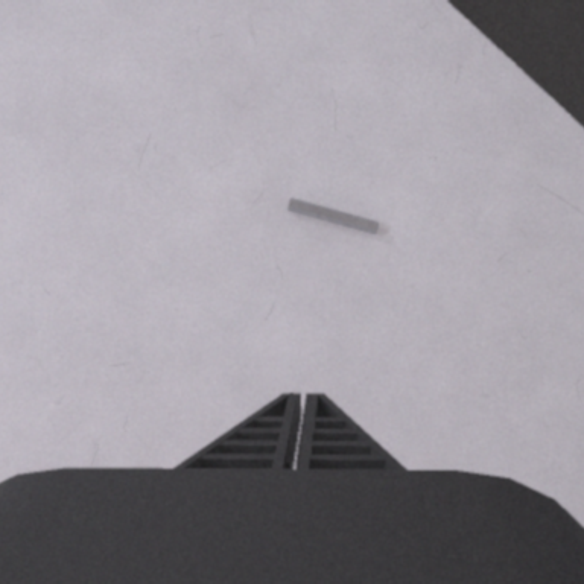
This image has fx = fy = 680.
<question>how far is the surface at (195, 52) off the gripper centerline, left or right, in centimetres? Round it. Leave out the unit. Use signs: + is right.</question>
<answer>-9</answer>
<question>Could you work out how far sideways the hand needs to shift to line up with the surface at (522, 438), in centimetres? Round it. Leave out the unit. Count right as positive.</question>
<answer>+12</answer>
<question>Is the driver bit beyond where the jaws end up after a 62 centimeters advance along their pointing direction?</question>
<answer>nope</answer>
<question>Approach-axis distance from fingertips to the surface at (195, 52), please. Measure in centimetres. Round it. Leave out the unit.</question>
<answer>33</answer>
